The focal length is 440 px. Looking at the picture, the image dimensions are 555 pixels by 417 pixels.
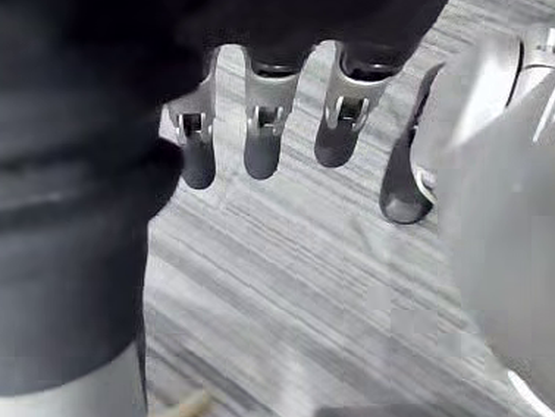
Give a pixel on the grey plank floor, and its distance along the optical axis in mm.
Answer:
[265,282], 635 mm

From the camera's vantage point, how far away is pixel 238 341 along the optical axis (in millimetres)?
649

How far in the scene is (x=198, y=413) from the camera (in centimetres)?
67.0

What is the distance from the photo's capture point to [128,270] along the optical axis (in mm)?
60

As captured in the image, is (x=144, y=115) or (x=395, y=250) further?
(x=395, y=250)

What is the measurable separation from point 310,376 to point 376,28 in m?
0.597

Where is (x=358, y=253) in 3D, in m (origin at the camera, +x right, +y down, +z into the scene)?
(0.106, 0.059, 0.602)

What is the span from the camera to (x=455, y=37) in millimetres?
566

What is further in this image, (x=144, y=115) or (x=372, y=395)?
(x=372, y=395)

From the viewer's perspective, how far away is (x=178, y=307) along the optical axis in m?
0.671

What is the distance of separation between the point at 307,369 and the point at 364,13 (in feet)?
1.973

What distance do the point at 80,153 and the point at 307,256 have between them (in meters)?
0.579

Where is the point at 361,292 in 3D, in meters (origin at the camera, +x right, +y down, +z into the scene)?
(0.110, 0.112, 0.604)

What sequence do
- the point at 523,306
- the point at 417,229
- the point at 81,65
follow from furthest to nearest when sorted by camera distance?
1. the point at 417,229
2. the point at 523,306
3. the point at 81,65

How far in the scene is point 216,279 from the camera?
653 mm

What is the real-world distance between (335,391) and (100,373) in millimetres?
609

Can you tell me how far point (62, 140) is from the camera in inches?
1.80

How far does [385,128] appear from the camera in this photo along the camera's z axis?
588 mm
